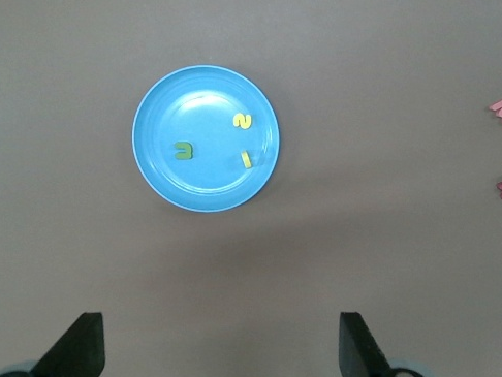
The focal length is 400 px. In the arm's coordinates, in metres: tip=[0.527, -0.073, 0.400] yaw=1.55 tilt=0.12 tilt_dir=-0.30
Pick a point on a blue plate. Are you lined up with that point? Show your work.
Blue plate: at (205, 128)
Going straight down, the gripper lands at: (250, 155)
Offset right in the picture ≈ -0.062 m
Offset up in the picture ≈ 0.038 m
Picture right, in the arm's axes = (cos(yaw), sin(yaw)) = (cos(1.55), sin(1.55)) = (0.021, 1.000)
Picture up, in the arm's axes = (-sin(yaw), cos(yaw)) = (-1.000, 0.021)
Move = offset right × picture right + offset up × picture up = -0.062 × (0.021, 1.000) + 0.038 × (-1.000, 0.021) = (-0.039, -0.061) m
Target = tip + move = (0.527, -0.073) + (-0.039, -0.061) = (0.488, -0.134) m
Distance to move = √((-0.039)² + (-0.061)²) = 0.072 m
Lined up (within 0.02 m)? 0.072 ≥ 0.02, so no
